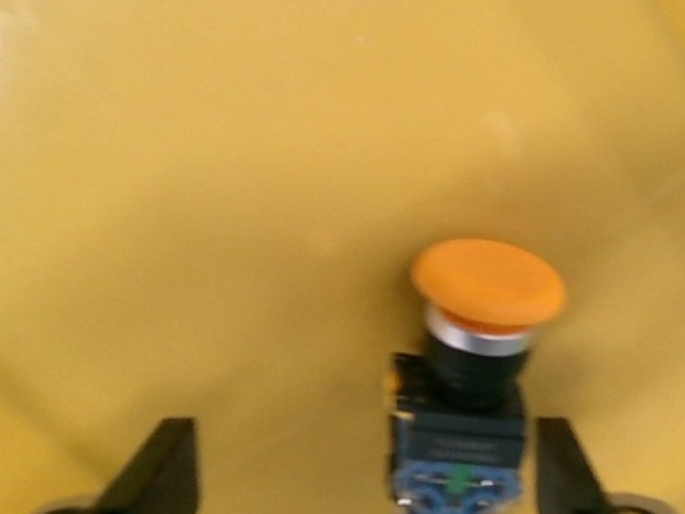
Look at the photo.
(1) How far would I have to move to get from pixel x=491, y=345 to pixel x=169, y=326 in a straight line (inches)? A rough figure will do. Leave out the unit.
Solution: 4
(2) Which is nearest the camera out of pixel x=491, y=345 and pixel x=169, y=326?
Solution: pixel x=491, y=345
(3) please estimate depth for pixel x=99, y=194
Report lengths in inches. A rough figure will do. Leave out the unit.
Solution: 8
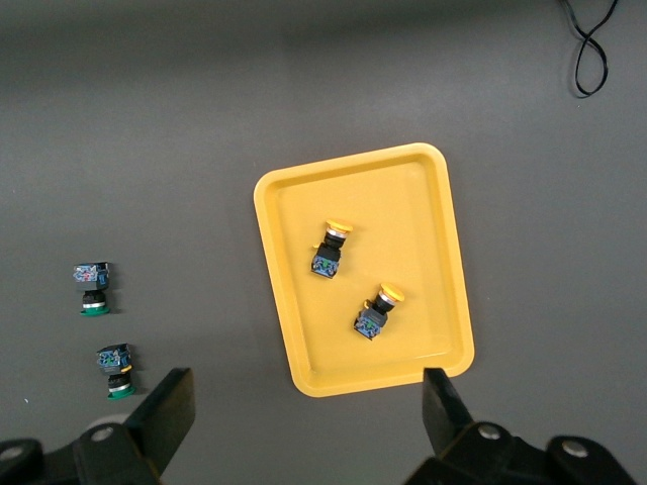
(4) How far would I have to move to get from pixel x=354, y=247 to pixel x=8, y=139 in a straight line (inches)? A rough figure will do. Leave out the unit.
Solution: 21
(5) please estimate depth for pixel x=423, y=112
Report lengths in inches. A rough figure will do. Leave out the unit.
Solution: 21
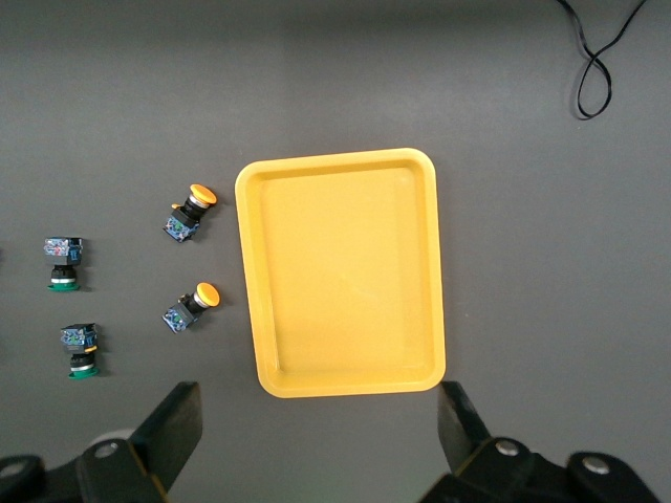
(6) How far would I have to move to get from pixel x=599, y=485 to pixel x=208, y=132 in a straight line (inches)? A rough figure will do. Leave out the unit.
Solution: 23
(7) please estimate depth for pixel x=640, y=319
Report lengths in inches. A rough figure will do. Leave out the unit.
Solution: 22
